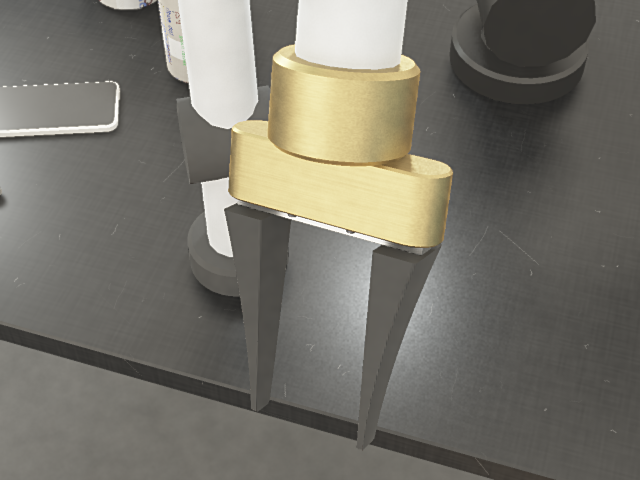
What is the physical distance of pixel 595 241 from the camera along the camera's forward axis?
0.969 m

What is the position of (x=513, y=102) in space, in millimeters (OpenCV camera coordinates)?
(196, -139, 1082)

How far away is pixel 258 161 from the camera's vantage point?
0.544 meters

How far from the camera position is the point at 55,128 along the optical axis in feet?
3.452

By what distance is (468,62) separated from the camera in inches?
42.58

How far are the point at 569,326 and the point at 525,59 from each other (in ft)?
0.957

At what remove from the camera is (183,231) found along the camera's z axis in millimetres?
976

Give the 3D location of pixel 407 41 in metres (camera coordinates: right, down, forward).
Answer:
(0.095, -0.215, 1.153)

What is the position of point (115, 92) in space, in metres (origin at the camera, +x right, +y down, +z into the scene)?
(-0.208, -0.150, 1.086)

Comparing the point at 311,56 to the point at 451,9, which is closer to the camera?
the point at 311,56

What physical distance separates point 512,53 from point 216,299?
384mm

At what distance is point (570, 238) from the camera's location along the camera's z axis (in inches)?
38.24

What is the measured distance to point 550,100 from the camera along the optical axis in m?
1.085

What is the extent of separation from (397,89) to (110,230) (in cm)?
53.4

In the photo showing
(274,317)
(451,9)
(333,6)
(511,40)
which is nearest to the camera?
(333,6)

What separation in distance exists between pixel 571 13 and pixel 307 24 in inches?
22.85

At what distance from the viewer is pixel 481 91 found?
3.572 feet

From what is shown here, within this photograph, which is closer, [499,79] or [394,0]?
[394,0]

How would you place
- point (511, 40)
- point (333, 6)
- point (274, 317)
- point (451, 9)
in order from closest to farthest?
point (333, 6) < point (274, 317) < point (511, 40) < point (451, 9)

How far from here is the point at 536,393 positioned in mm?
864

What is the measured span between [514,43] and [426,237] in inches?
22.59

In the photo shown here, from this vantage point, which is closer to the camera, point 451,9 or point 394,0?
point 394,0

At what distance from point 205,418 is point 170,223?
30.03 inches
